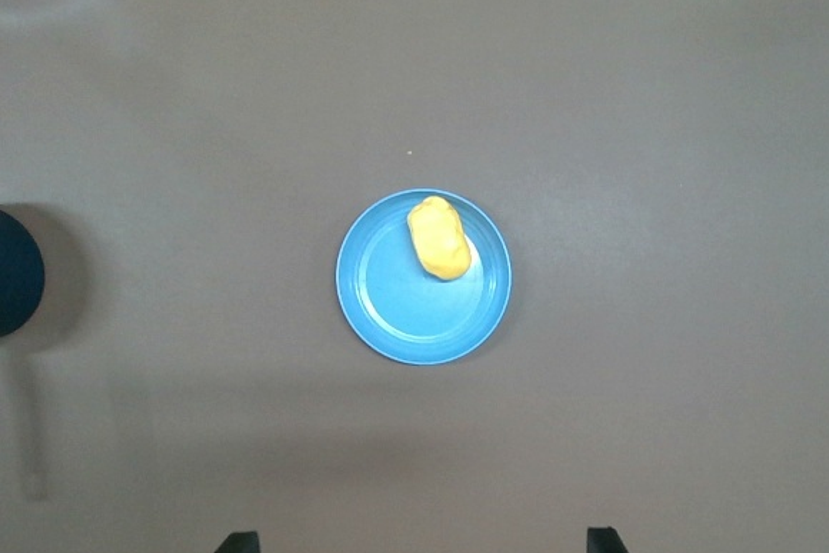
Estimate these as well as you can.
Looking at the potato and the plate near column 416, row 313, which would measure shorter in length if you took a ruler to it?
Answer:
potato
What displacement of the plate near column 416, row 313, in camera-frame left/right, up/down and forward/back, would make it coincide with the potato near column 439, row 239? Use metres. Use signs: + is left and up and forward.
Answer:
-0.028, 0.078, -0.047
